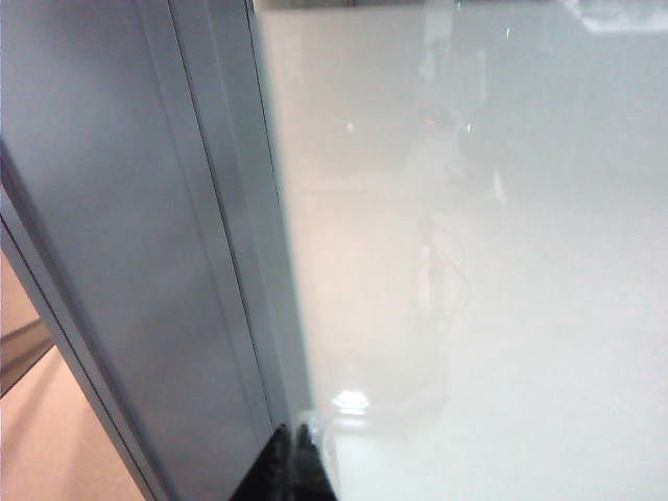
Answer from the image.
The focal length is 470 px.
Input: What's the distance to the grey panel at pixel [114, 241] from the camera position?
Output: 0.485 m
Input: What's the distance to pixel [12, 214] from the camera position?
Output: 0.486 m
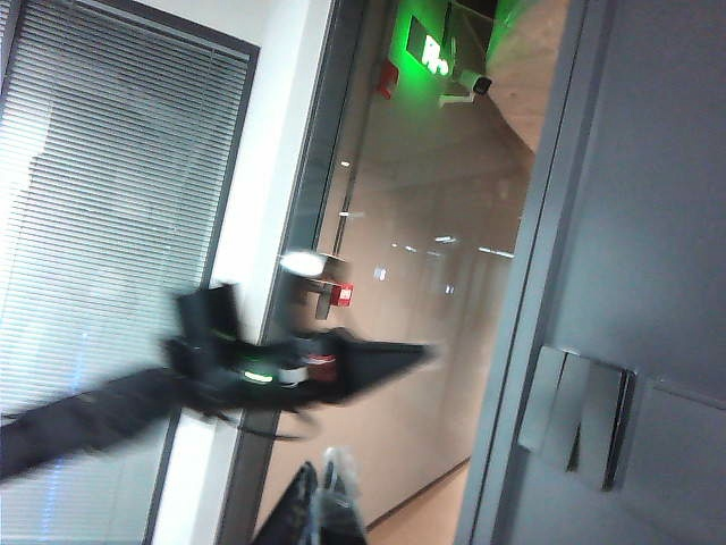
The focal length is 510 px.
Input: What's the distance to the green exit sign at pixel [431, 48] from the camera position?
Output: 1.944 m
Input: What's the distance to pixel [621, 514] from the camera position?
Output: 0.331 m
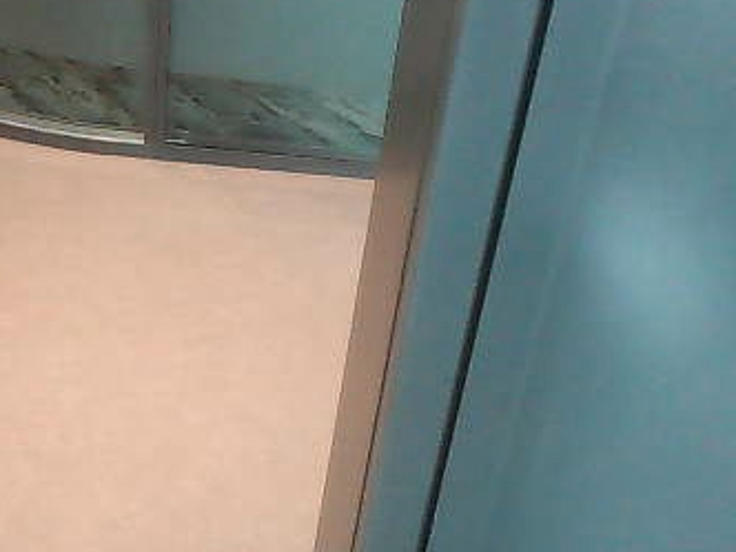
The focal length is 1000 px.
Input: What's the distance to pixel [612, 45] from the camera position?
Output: 0.323 m
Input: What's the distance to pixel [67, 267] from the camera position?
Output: 2.287 m
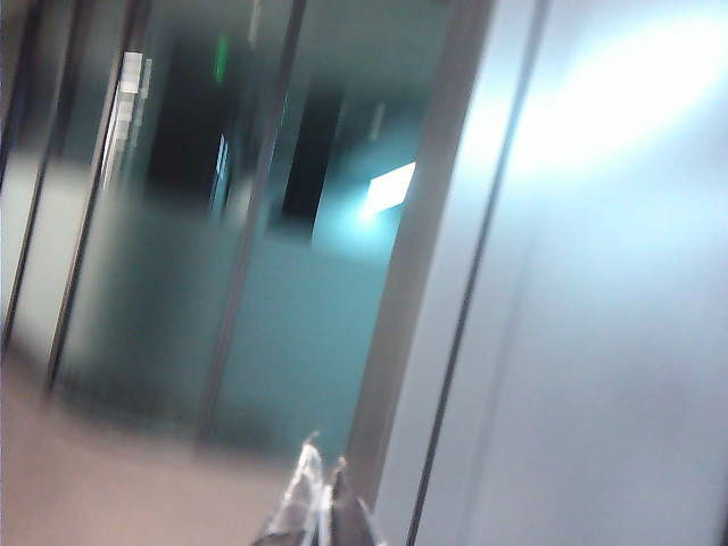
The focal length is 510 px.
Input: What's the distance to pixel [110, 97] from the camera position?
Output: 2.707 m
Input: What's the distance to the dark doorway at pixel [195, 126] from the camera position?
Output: 2.733 m
